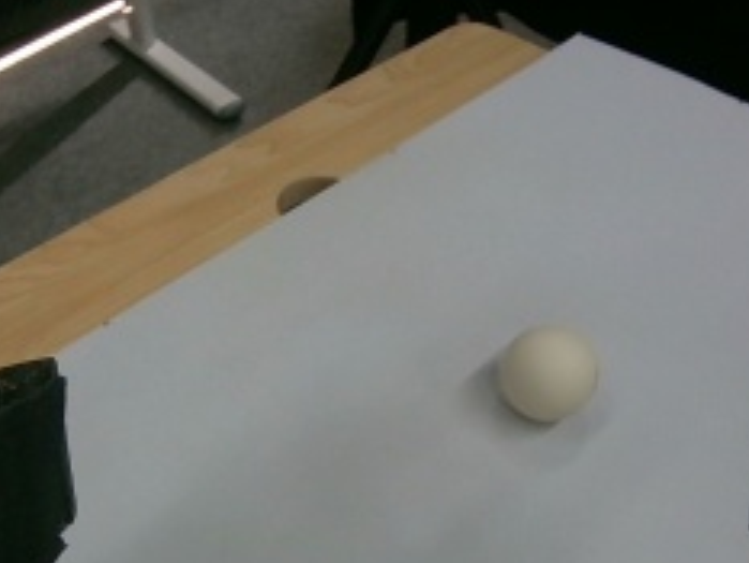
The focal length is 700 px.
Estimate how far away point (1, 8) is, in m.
1.815
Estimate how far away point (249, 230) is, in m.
0.410
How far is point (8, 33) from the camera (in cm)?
174.4
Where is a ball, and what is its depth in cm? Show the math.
Pixel: (548, 374)
Edges: (498, 398), (593, 351)
Span in the image = √((593 - 498)² + (398 - 351)²) = 106 px
True span ≈ 4.3 cm
Distance from the camera = focal length × true span / span in the image = 700 × 4.3 / 106 = 28.4 cm
